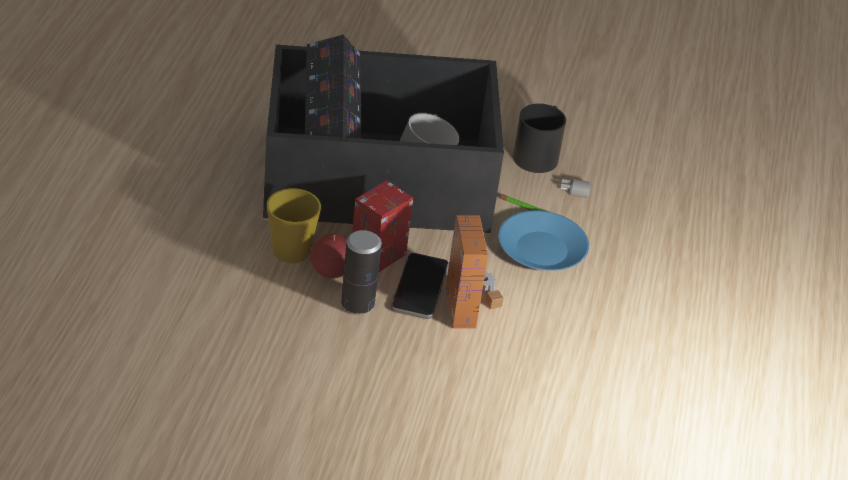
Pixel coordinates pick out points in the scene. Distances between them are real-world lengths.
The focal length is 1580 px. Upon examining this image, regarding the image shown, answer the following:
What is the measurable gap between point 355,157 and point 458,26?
668mm

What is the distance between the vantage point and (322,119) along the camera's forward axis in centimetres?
254.7

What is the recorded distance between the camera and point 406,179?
2.562 m

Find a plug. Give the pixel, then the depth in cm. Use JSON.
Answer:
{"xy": [577, 187], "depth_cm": 272.0}

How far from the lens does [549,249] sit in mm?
2617

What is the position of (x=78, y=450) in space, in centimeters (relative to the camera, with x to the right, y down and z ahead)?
(-48.1, 29.3, 219.8)

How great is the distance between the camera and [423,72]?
272.6 centimetres

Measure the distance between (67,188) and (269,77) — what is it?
476 mm

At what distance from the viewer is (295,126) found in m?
2.799

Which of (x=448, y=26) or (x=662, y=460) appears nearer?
(x=662, y=460)

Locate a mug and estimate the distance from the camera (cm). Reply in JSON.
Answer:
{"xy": [539, 138], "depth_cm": 272.7}

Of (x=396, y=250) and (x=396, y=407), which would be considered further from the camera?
(x=396, y=250)

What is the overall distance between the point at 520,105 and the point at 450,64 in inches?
9.99

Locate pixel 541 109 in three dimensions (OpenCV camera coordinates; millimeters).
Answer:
(207, -230, 2783)

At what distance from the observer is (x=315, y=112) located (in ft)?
8.394

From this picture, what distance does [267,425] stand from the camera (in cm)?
226.8

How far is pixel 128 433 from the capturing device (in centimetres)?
223.1

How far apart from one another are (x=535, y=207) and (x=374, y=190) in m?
0.329

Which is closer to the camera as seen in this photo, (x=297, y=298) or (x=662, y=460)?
(x=662, y=460)
